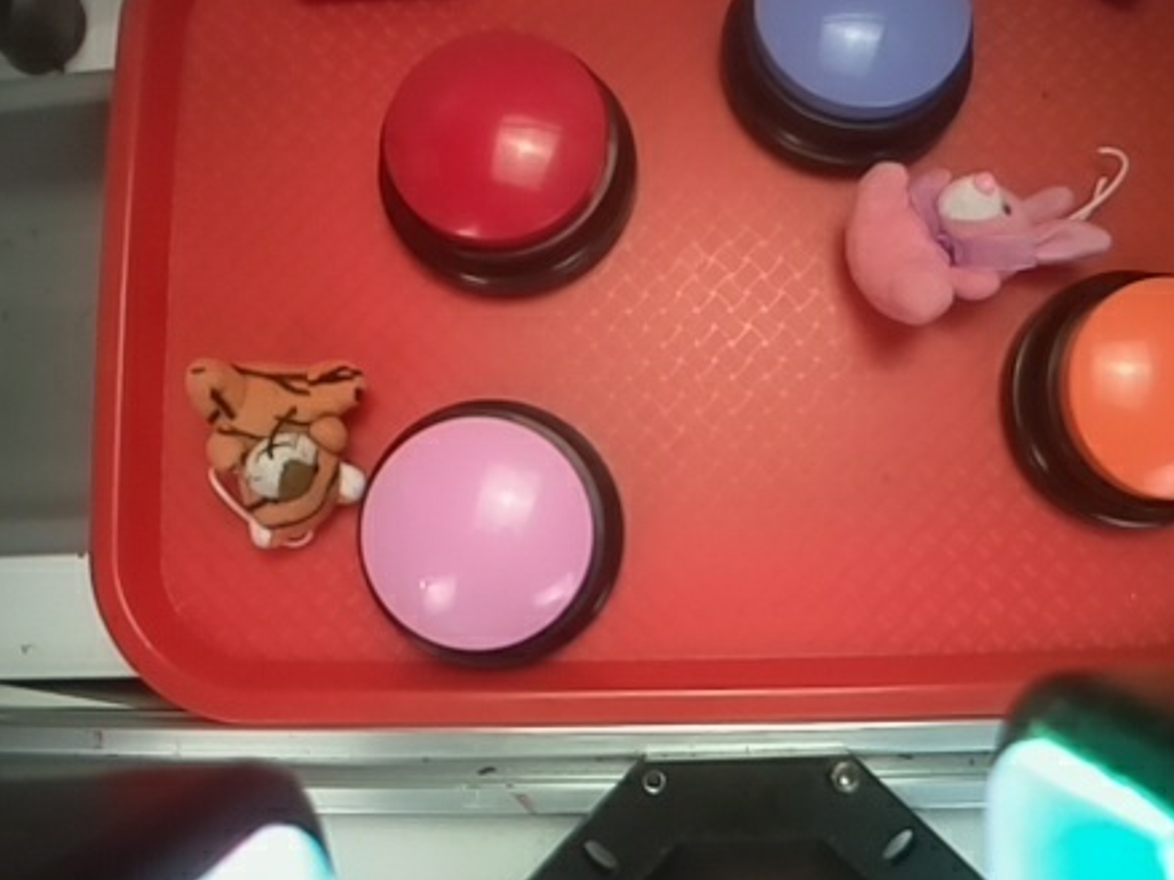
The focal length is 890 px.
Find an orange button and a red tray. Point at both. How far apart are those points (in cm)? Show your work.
Orange button: pixel (1172, 367), depth ≈ 27.2 cm
Red tray: pixel (843, 552), depth ≈ 30.2 cm
Gap in the image plane ≈ 11.6 cm
Depth gap = 30.2 − 27.2 = 3.0 cm
Distance = √(gap in the image plane² + depth gap²) = √(11.6² + 3.0²) = 12.0 cm
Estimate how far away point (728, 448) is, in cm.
30.3
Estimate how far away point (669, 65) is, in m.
0.311
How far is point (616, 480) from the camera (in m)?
0.302
